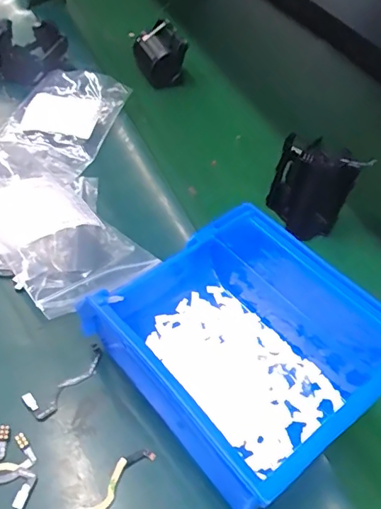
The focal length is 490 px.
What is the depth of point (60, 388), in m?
0.280
